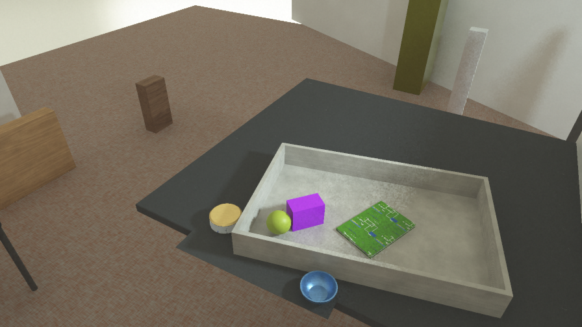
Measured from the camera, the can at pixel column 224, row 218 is 38 inches away.
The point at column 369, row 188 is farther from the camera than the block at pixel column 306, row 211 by 7 inches.
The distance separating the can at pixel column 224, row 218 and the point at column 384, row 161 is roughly 19 inches.
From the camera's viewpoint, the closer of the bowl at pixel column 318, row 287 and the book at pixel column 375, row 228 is the bowl.
